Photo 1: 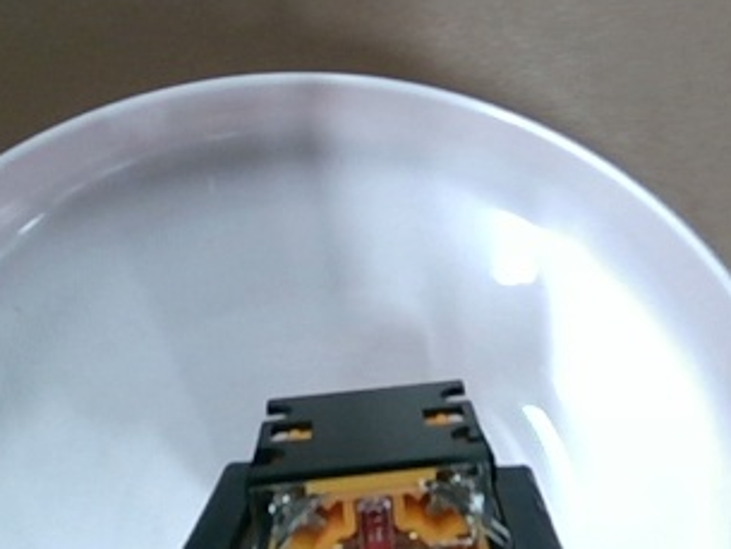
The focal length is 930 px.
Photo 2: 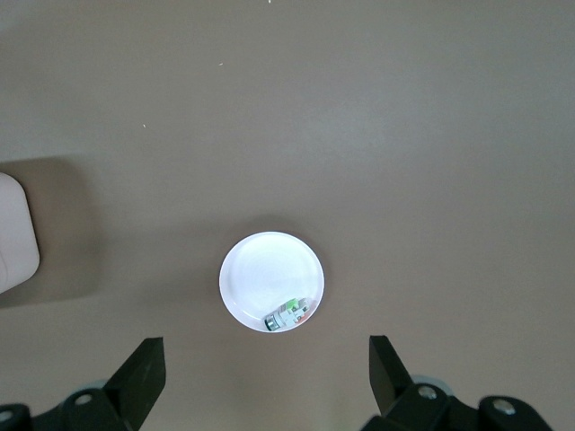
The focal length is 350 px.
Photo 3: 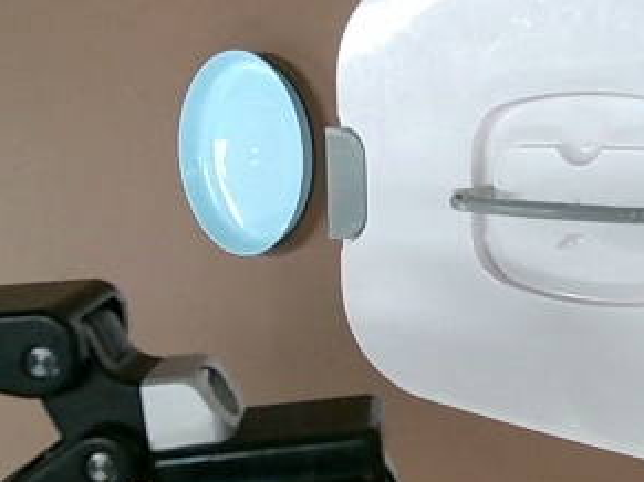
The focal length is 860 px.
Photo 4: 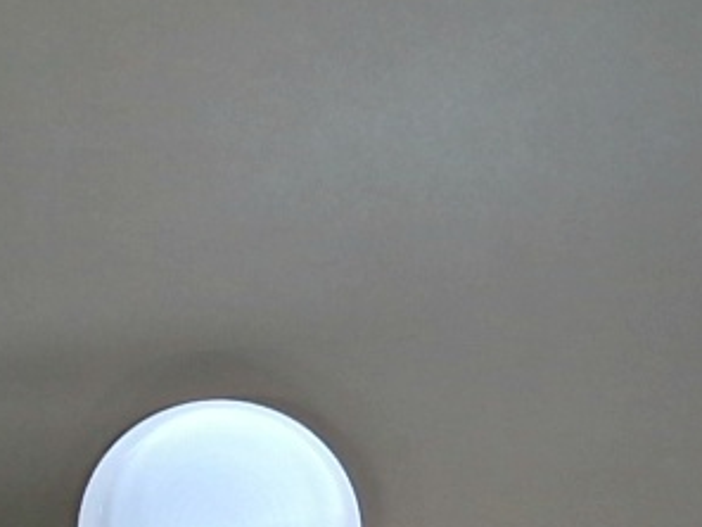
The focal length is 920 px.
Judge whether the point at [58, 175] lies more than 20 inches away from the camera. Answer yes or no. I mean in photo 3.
Yes.
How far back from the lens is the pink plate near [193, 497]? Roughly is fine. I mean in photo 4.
23 inches.
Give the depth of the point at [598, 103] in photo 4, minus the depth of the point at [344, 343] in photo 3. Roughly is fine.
-6 inches.
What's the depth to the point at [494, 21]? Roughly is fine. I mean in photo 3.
16 inches.
